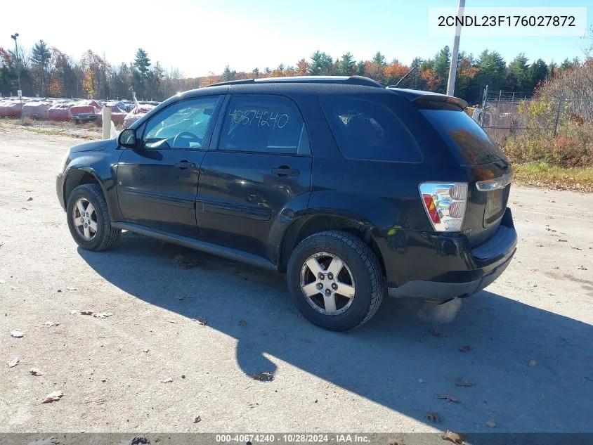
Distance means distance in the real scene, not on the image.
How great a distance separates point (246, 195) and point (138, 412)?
196 centimetres

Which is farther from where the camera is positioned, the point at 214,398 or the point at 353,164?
the point at 353,164

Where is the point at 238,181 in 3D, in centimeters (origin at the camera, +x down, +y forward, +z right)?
(-36, 419, -51)

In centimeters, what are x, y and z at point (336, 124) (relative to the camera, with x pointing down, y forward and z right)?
(-78, 382, 32)

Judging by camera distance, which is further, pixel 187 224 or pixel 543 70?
pixel 543 70

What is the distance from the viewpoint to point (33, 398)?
288 centimetres

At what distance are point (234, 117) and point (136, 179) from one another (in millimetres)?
1346

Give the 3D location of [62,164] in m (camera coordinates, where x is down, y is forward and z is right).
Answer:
(-0.72, 5.90, -2.88)

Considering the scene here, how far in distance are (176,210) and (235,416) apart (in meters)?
2.42

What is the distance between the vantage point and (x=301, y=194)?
3826mm

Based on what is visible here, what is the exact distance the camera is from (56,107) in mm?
33894

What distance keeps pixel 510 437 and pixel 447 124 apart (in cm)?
218

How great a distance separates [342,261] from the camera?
3.66 meters

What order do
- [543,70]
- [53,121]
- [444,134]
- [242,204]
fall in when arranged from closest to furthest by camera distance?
[444,134] < [242,204] < [53,121] < [543,70]

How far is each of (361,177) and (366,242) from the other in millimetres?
504

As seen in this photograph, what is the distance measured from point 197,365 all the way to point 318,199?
59.1 inches

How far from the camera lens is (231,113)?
4.44 meters

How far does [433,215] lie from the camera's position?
333cm

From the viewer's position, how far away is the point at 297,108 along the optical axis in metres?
4.01

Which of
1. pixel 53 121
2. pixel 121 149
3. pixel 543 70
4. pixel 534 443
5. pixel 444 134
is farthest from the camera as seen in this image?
pixel 543 70

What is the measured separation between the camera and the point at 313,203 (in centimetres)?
375

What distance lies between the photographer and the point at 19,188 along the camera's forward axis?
9.18 m

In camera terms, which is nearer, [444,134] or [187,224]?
[444,134]
